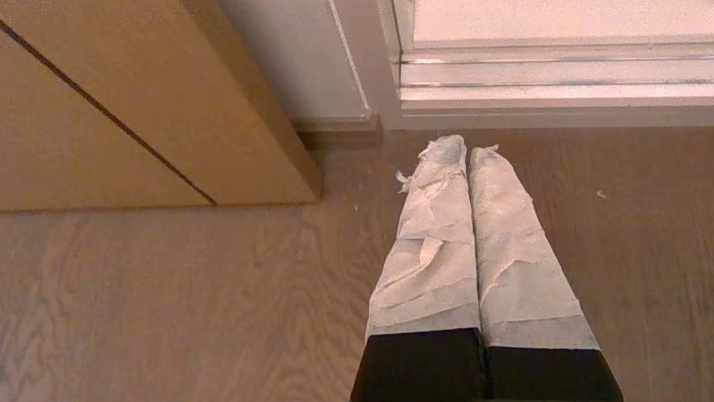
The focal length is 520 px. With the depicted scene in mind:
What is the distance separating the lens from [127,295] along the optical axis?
763mm

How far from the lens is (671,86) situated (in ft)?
2.159

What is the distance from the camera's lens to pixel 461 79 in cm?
72.1

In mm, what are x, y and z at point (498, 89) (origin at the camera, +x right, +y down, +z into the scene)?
(197, -156, 706)

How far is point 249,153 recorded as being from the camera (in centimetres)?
60.6

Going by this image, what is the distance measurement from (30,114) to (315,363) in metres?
0.420

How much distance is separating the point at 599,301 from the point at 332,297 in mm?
346

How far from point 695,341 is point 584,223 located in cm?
19.3

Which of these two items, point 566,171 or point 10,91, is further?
point 566,171

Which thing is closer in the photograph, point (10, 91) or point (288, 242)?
point (10, 91)

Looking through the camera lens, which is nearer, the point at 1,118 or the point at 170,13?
the point at 170,13

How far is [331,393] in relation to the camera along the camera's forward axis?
25.98 inches

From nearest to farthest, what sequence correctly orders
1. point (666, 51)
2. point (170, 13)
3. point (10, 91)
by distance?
point (170, 13)
point (10, 91)
point (666, 51)

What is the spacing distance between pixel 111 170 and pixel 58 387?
0.999 feet

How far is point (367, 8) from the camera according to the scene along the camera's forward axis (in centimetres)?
54.7

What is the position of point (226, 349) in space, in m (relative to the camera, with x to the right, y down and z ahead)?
(-0.168, 0.192, 0.706)

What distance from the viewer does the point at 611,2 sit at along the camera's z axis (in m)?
0.707

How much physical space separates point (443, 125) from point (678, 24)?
36.0cm

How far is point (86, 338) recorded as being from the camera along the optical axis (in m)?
0.752

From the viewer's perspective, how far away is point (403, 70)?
0.744m

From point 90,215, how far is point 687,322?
842 mm

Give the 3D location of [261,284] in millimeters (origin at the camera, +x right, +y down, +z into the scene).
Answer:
(-127, 112, 729)

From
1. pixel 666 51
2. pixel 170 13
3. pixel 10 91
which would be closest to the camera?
pixel 170 13
